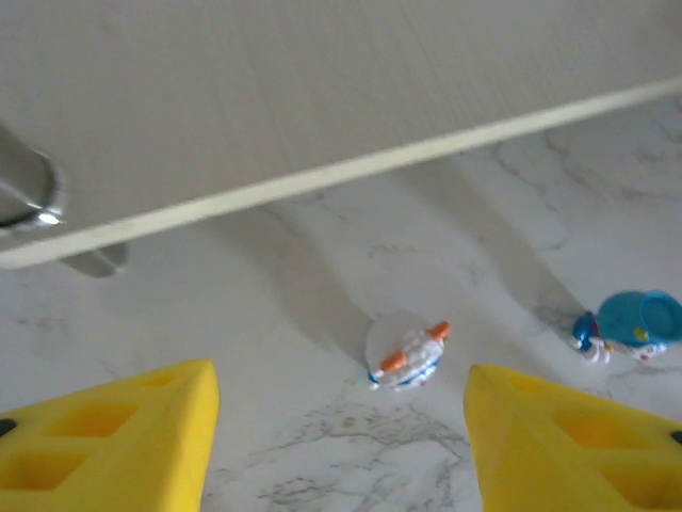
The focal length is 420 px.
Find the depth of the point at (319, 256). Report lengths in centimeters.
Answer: About 20.5 cm.
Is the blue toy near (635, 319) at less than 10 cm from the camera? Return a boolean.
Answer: False
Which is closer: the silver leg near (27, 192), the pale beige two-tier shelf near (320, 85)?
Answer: The silver leg.
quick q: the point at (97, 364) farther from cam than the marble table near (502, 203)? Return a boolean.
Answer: False
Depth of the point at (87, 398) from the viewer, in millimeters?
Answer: About 72 mm.
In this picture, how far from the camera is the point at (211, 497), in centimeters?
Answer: About 16.8 cm.
